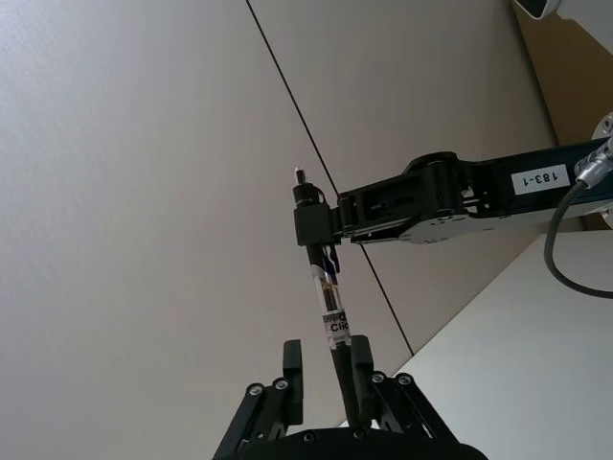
The camera is separated from the surface at column 387, row 267 by 26.1 inches.
Of the surface at column 198, row 149 and the surface at column 329, row 154, the more distant from the viewpoint is the surface at column 329, row 154.
Between the surface at column 493, row 236 and the surface at column 537, row 416, the one closer to the camera is the surface at column 537, row 416.
